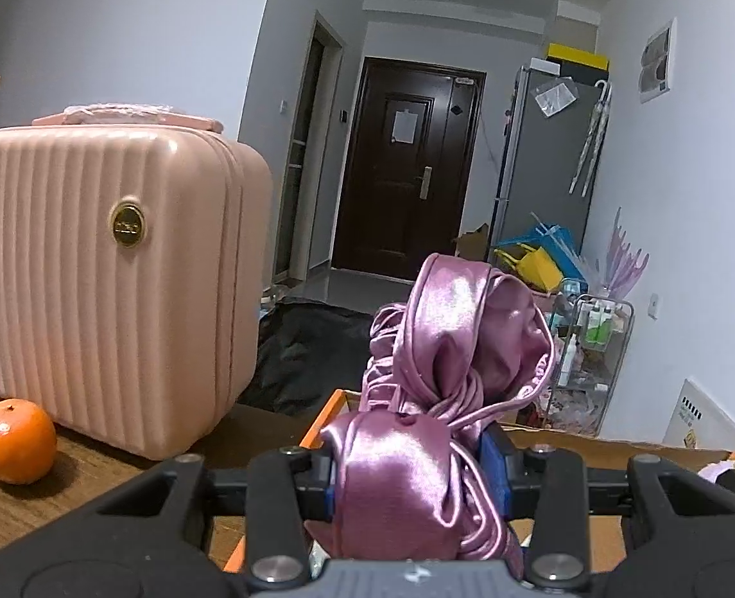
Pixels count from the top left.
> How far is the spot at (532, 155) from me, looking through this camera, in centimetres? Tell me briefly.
Relative to the camera, the spot at (532, 155) sits at a depth of 261.1 centimetres.
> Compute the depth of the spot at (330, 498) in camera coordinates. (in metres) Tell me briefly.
The distance from the camera to the spot at (330, 498) is 0.103 metres.
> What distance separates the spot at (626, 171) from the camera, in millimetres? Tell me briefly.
The spot at (626, 171) lies at roughly 2011 millimetres from the camera.
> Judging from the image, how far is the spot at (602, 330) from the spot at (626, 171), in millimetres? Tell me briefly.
The spot at (626, 171) lies at a distance from the spot at (602, 330) of about 915 millimetres.
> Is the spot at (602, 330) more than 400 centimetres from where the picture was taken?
No.
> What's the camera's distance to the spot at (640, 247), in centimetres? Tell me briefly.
The camera sees the spot at (640, 247) at a depth of 173.4 centimetres.
